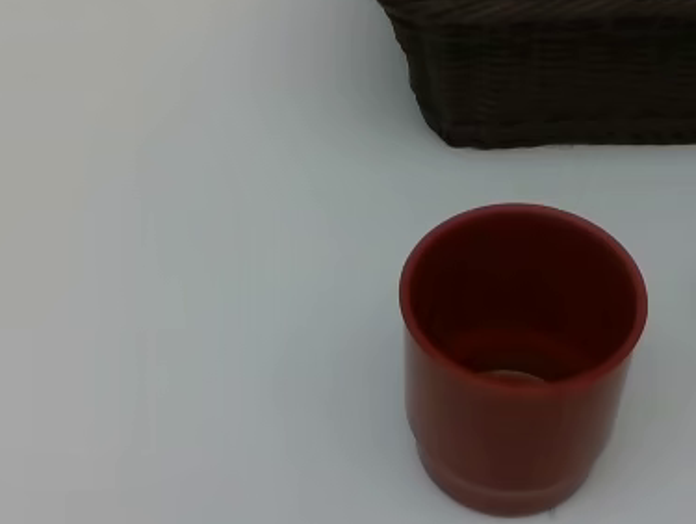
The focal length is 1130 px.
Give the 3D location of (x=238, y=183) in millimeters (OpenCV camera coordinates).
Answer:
(-50, -36, 520)

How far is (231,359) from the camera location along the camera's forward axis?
0.45 meters

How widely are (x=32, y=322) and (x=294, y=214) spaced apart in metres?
0.12

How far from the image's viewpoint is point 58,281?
0.48 metres

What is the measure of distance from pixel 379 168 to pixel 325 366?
0.12 metres

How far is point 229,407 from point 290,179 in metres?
0.13

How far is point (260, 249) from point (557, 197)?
137 mm

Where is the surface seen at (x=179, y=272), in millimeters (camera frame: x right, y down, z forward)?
(-71, 4, 484)

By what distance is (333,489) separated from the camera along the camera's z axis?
1.356ft

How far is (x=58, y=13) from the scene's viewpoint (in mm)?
607

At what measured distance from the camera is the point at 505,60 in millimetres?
477

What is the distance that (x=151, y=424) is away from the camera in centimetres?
43.4

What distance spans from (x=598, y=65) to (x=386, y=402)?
0.567ft

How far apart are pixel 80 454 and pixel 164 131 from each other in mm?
178

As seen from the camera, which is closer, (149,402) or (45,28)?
(149,402)

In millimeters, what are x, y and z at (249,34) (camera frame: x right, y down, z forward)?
(-50, -118, 596)

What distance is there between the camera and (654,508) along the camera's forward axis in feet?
1.33

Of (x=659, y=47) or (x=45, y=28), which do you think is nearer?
(x=659, y=47)

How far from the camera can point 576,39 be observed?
468 millimetres

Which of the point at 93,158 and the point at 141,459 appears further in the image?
the point at 93,158

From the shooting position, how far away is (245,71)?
1.887ft
